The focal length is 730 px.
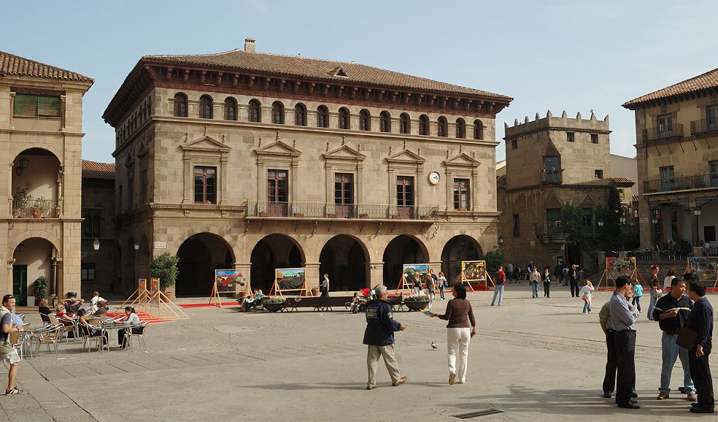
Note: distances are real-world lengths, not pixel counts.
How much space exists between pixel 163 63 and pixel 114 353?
74.4 ft

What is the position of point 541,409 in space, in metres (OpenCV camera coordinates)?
(2.30, 2.49, 9.18)

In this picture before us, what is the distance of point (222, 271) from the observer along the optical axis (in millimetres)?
35348

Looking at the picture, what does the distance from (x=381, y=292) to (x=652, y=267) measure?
1332cm

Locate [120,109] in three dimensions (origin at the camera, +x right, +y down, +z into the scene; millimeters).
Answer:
(-14430, -6103, 44085)

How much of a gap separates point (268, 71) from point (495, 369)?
2798cm

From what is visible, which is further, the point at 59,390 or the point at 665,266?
the point at 665,266

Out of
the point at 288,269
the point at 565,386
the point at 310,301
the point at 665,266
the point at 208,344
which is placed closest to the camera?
the point at 565,386

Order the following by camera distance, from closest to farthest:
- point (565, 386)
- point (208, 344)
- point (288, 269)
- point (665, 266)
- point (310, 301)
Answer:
point (565, 386) → point (208, 344) → point (310, 301) → point (288, 269) → point (665, 266)

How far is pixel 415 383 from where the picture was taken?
11199mm

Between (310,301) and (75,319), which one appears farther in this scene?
(310,301)

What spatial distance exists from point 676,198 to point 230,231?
27582 millimetres

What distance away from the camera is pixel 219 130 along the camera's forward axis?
37.3 meters

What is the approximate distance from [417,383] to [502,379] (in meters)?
1.36

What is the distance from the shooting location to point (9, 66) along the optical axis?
30553 millimetres

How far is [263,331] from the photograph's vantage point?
20443 mm

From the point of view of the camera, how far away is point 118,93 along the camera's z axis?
1656 inches

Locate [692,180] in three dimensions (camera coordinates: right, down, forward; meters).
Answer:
(20.36, -1.85, 44.53)

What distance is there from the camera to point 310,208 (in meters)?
38.9

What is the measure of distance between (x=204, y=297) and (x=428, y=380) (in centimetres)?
2814

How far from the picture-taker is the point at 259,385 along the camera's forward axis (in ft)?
36.8

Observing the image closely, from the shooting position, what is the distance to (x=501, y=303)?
95.3ft

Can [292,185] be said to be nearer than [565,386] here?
No
